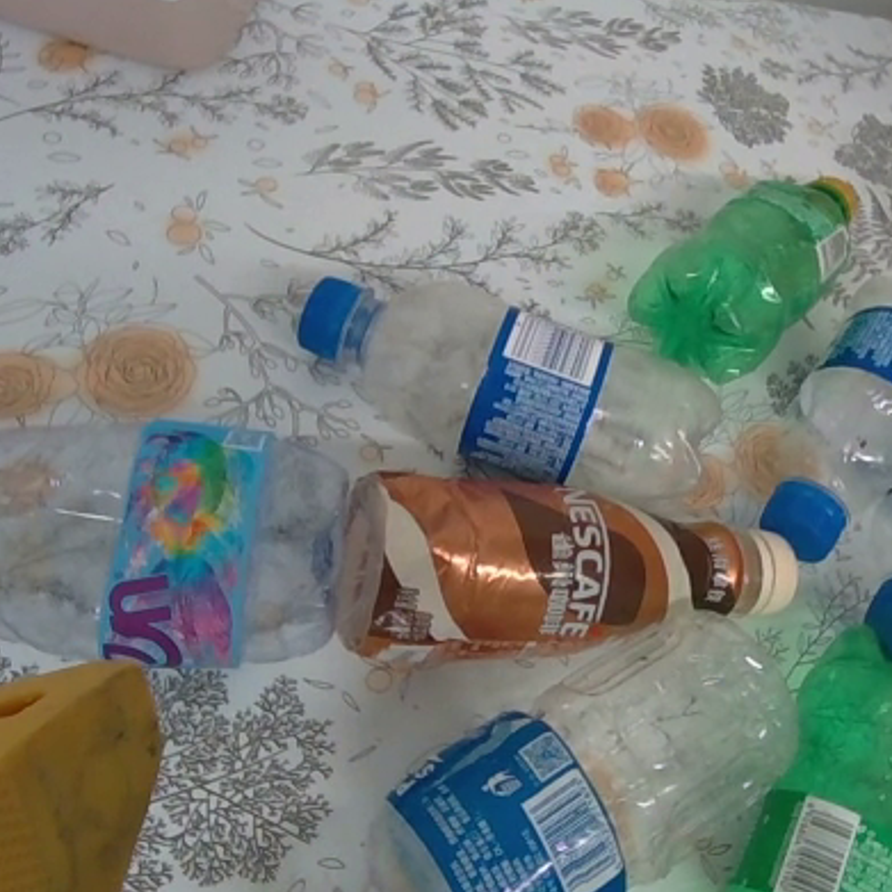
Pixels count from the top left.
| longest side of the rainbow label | 7.0 centimeters |
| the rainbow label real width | 3.7 centimeters |
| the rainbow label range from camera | 26.5 centimeters |
